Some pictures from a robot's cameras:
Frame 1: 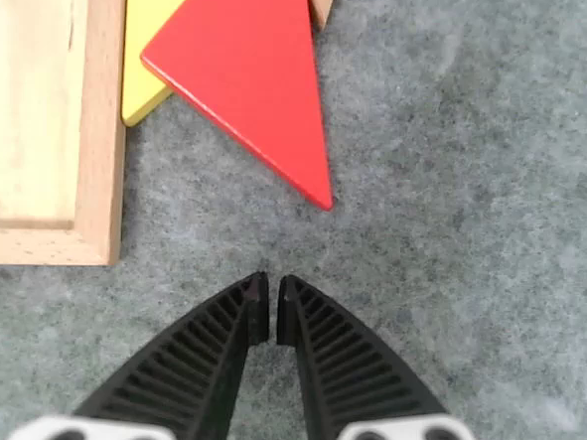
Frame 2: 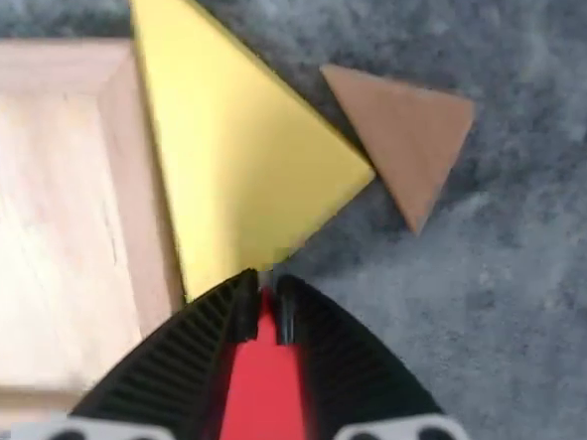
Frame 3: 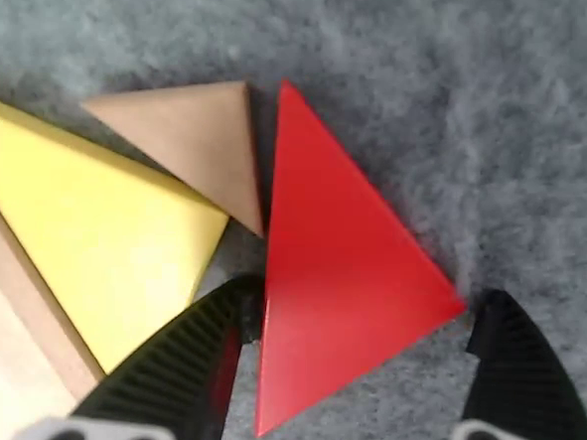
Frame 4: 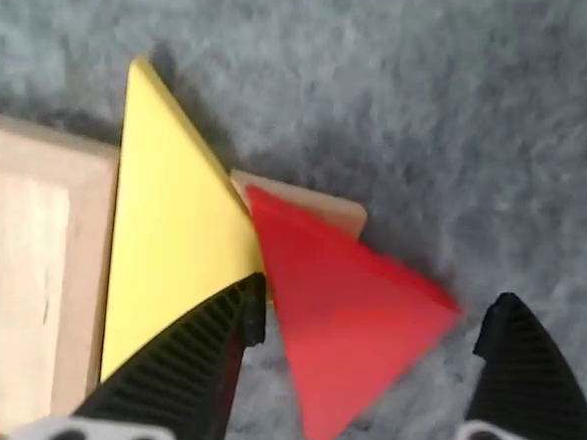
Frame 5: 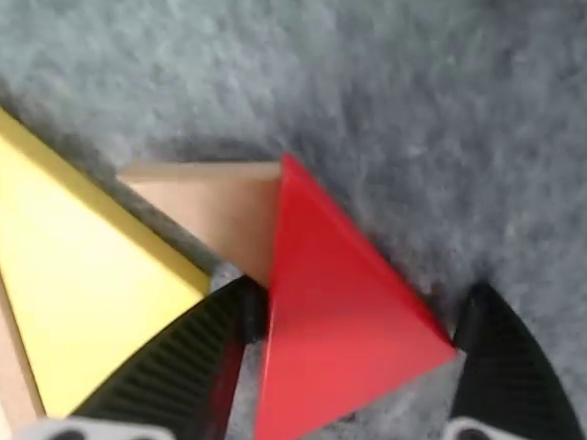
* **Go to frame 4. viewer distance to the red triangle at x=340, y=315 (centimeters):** 11.5
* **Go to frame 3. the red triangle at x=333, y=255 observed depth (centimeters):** 10.6
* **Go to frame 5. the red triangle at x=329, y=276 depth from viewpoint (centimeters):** 10.4
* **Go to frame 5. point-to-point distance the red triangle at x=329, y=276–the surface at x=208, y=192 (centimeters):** 3.4
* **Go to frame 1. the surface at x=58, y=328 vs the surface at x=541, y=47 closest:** surface at x=58, y=328
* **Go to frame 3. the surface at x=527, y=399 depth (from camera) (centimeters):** 8.3
